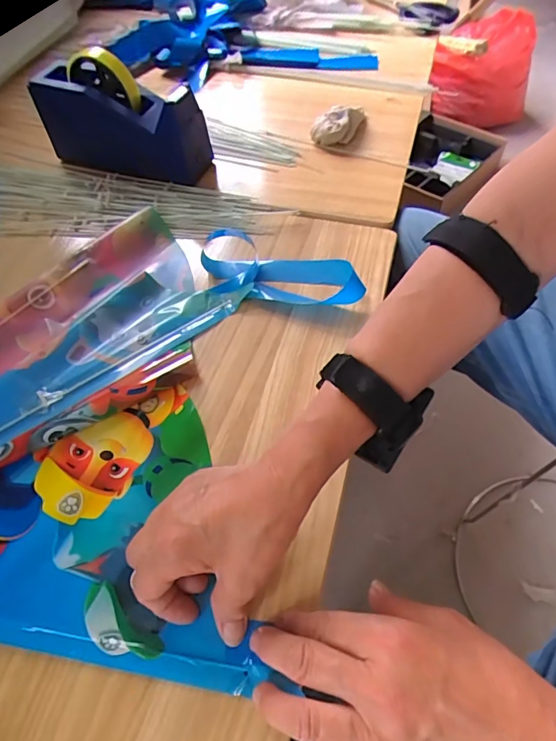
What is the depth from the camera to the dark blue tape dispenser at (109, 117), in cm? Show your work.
Opposite edges: (30, 96), (207, 129)
True size parallel to the image plane: about 22.0 cm
Size in the image = sqrt((207 - 30)^2 + (129 - 96)^2) = 180 px
Focal length: about 450 px
Distance = focal length * true size / size in the image = 450 * 22.0 / 180 = 55.0 cm
